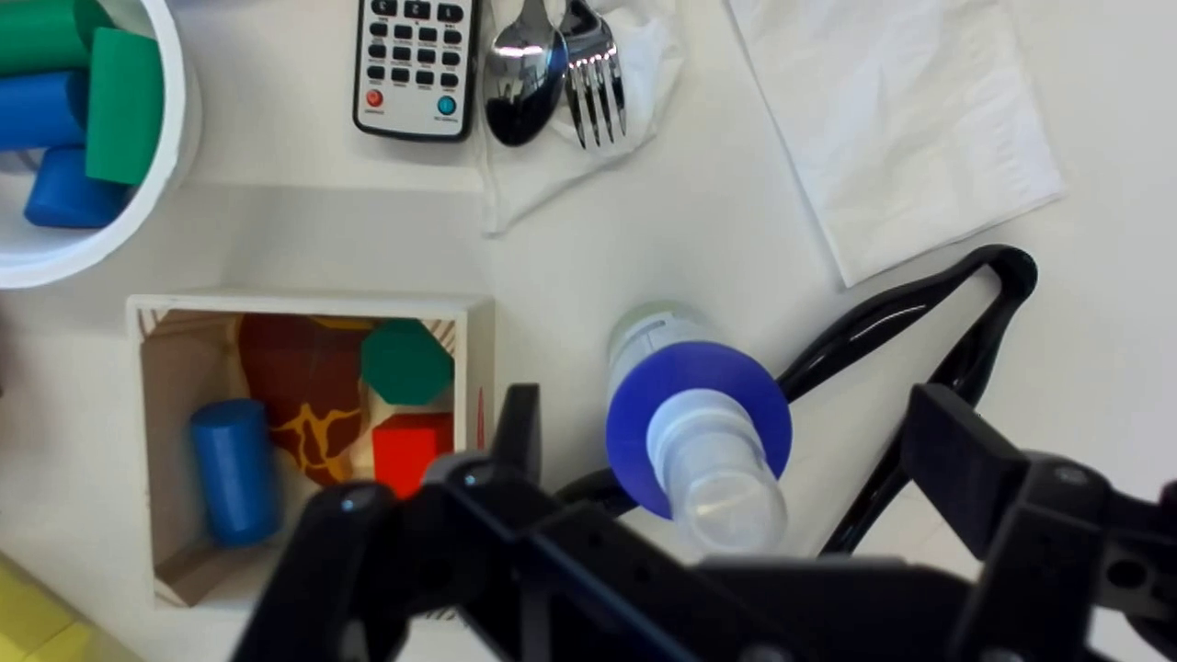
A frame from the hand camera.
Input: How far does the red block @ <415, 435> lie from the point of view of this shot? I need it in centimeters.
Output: Around 30cm
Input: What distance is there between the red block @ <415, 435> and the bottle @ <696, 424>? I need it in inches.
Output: Around 7in
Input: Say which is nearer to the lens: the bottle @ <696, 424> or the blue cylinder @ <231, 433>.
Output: The bottle
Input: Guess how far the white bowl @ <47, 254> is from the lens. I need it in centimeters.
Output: Around 27cm
